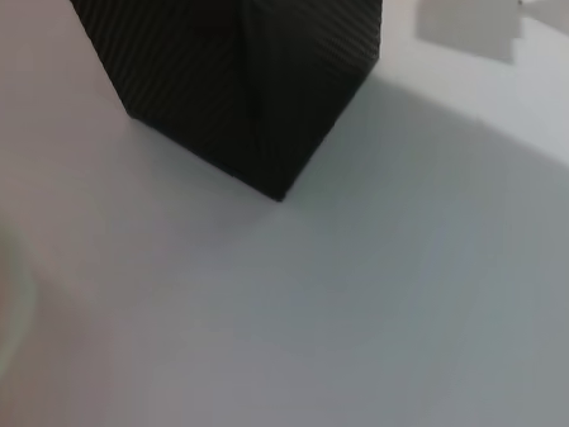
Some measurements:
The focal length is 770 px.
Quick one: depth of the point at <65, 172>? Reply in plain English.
As far as I can tell, the point at <65, 172> is 11.0 inches from the camera.
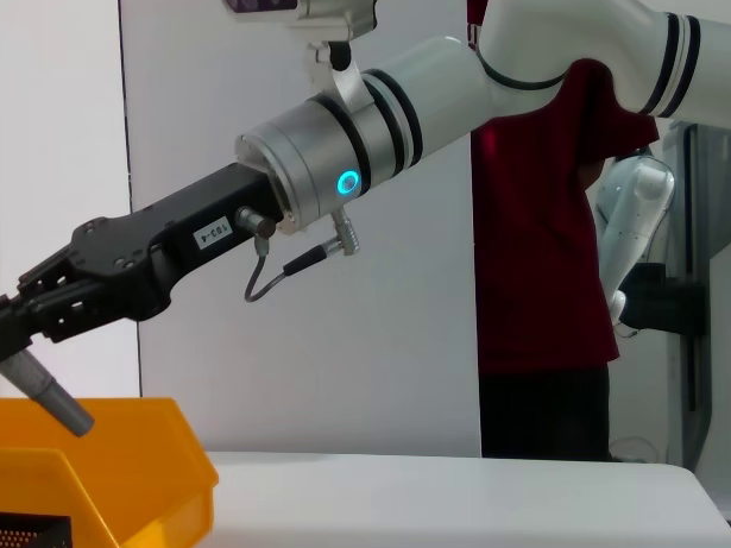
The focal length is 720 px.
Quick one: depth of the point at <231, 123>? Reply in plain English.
As far as I can tell, the point at <231, 123> is 33.0 inches from the camera.
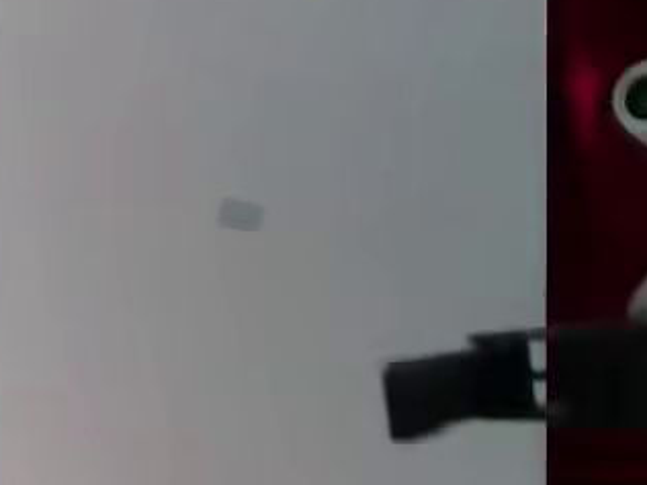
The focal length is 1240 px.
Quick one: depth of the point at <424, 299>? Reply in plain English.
As far as I can tell, the point at <424, 299> is 32.4 inches from the camera.
